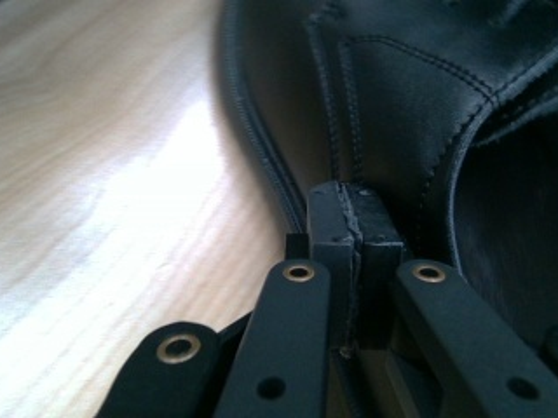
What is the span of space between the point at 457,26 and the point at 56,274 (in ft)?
0.483

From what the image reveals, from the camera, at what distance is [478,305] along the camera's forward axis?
0.063 metres

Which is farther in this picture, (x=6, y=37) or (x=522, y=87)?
(x=6, y=37)

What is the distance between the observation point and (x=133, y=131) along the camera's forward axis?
15.2 centimetres

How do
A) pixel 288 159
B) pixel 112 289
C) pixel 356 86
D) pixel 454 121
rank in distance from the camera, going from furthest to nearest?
pixel 288 159, pixel 112 289, pixel 356 86, pixel 454 121

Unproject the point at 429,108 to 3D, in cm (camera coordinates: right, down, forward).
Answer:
(3.7, -2.4, 9.0)

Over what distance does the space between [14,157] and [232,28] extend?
0.342 ft

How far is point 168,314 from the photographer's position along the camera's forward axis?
0.135 meters

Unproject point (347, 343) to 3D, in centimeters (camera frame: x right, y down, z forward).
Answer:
(1.6, 3.1, 8.5)

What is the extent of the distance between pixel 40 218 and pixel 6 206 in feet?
0.036

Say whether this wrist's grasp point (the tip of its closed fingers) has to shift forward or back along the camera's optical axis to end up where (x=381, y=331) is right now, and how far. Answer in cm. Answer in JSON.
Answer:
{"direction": "back", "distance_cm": 2.8}

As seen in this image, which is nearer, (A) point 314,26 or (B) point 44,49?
(A) point 314,26

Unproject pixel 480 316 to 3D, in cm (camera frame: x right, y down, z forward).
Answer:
(3.3, 1.8, 6.1)

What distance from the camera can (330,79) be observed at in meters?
0.114

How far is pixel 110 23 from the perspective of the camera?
0.164 meters

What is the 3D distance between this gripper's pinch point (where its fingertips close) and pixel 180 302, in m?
0.063

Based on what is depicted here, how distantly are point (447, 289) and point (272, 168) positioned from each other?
0.102m

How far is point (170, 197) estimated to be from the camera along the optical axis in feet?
0.487

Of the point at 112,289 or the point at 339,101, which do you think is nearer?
the point at 339,101

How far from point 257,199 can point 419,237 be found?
0.082 meters

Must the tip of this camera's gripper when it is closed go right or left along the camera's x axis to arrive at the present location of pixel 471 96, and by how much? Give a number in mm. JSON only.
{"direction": "right", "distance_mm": 28}

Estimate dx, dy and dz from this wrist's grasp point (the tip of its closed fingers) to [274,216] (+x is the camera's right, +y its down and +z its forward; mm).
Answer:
(-18, -4, 48)

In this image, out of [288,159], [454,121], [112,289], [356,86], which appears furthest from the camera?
[288,159]

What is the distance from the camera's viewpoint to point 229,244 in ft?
0.494

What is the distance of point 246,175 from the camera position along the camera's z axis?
16.3cm

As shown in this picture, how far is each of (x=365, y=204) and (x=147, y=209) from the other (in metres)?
0.086

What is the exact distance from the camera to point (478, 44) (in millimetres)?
109
